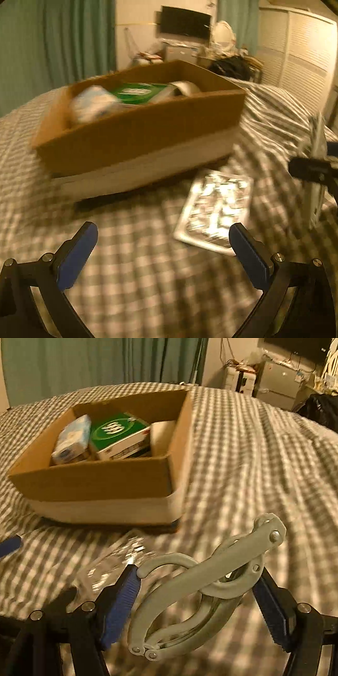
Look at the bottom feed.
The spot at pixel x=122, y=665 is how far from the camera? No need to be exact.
Roughly 13 cm
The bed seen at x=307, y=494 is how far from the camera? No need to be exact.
Roughly 25 cm
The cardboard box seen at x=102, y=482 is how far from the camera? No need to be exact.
Roughly 17 cm
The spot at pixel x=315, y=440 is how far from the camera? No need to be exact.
Roughly 32 cm
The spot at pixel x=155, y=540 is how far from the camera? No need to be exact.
Roughly 22 cm
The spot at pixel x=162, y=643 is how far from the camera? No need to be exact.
Roughly 10 cm
